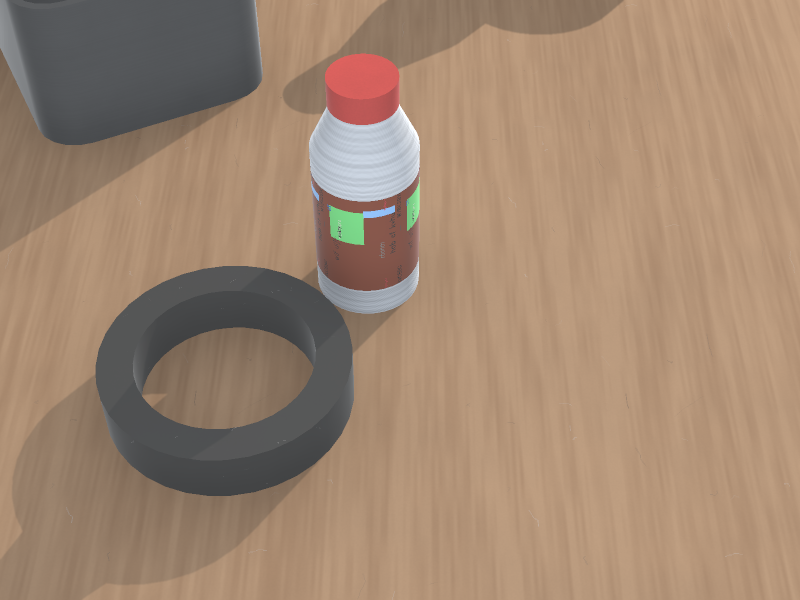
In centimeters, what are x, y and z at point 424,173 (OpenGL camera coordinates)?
(1.2, 6.4, -66.4)

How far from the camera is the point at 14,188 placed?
65.7 cm

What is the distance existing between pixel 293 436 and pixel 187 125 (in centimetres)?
23.4

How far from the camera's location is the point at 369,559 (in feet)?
1.672

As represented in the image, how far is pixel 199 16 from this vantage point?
0.659 meters

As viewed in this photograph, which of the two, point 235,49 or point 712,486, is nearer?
point 712,486

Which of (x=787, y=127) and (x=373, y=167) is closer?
(x=373, y=167)

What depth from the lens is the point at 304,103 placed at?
70.3 centimetres

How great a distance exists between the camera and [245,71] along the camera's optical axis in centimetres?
69.6

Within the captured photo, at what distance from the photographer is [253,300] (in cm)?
57.8

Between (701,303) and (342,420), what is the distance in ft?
0.581

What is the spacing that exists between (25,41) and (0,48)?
110 mm

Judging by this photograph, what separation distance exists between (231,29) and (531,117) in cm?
16.2

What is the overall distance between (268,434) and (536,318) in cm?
14.3

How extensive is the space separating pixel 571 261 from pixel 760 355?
0.320 feet

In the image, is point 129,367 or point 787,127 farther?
point 787,127

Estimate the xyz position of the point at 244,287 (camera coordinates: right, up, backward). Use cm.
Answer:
(-6.8, 0.5, -57.6)

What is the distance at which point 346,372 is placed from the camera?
1.782 feet

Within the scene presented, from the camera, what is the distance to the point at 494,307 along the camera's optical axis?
0.600 m

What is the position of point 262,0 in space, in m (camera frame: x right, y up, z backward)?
(-0.080, 0.175, -0.768)

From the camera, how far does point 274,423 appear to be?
0.525m
